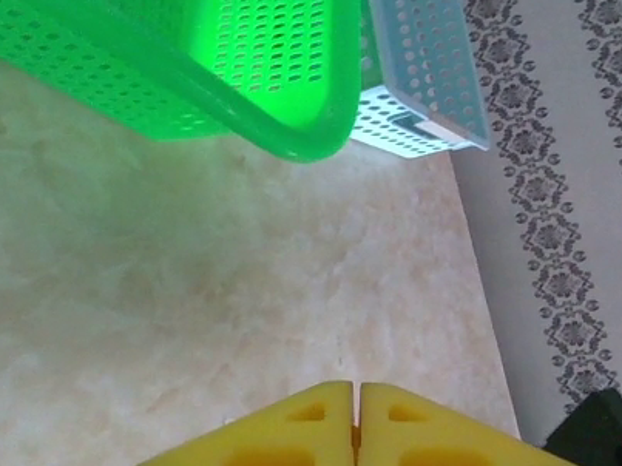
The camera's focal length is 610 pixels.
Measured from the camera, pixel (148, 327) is 29.8 cm away.
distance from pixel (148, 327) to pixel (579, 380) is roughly 59.3 cm
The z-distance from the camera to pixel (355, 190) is 49.3 cm.
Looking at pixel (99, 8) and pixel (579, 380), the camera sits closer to pixel (99, 8).
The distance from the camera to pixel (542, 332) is 73.6 cm.
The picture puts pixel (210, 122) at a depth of 27.1 cm.
